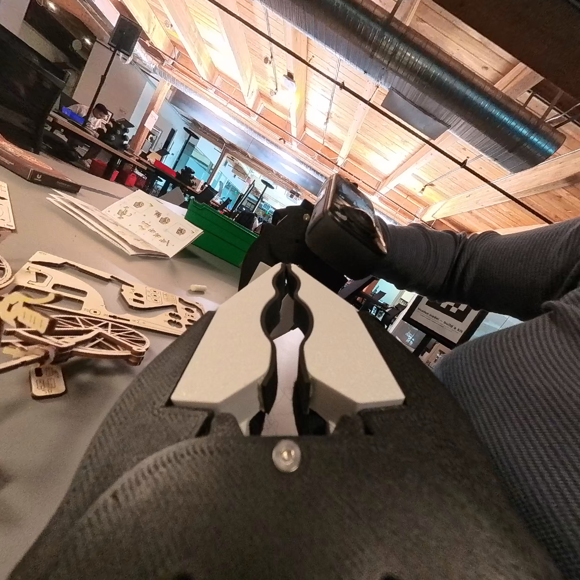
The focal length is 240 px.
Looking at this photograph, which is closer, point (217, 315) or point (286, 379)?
point (217, 315)

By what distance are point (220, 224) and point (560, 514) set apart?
26.43 inches

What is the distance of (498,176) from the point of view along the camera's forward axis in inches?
145.70

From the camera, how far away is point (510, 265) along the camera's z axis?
30.7 centimetres

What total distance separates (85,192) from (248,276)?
1.734ft

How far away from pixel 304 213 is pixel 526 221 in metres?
5.932

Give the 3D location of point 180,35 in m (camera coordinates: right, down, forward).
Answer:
(-2.015, -4.682, 4.477)

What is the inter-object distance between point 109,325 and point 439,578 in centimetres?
22.3

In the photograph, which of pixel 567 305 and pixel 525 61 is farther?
pixel 525 61

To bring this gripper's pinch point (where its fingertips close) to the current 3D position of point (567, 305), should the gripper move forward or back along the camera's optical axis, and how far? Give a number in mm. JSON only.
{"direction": "forward", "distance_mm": 63}

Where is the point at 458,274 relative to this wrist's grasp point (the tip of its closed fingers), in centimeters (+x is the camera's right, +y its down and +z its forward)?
(23.8, -0.7, 19.3)

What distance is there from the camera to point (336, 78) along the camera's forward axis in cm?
379.6

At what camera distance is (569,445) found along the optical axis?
0.468 ft

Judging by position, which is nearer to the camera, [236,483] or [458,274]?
[236,483]

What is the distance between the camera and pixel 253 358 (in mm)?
76

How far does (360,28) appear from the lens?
6.688 ft

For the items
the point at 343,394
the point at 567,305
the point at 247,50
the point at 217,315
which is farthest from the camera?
the point at 247,50

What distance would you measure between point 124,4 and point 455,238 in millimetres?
7945

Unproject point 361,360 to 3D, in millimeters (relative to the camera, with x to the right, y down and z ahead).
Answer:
(22, 22, 76)

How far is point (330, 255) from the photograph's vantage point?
0.130m

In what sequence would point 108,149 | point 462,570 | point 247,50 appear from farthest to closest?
1. point 247,50
2. point 108,149
3. point 462,570

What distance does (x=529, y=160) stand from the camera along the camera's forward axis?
2.204 metres

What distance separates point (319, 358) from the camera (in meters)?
0.077

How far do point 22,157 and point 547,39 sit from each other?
2.963 metres

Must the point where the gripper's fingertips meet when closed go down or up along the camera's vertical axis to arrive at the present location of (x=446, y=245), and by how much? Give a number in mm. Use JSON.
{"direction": "up", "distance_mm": 49}

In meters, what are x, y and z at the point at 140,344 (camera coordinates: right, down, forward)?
(-0.113, 0.041, 0.184)

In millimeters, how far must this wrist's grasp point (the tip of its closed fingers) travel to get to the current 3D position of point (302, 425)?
150
